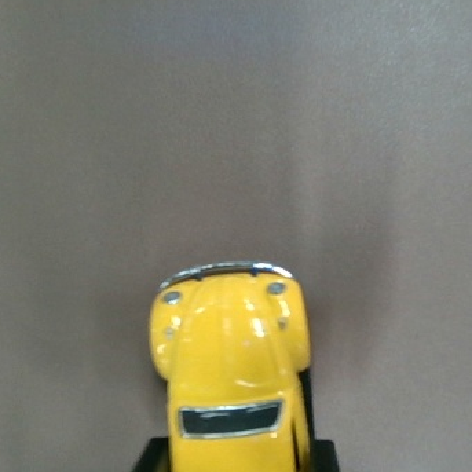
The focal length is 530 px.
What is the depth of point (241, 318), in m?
0.140
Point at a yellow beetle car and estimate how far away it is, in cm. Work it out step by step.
Position in the image: (229, 321)
Opposite edges: (170, 435), (309, 431)
Apparent size = √((309 - 170)² + (435 - 431)²) = 139 px
Real size ≈ 3.7 cm
Distance = focal length × real size / apparent size = 530 × 3.7 / 139 = 14.1 cm
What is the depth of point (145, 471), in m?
0.138
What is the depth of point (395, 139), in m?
0.161
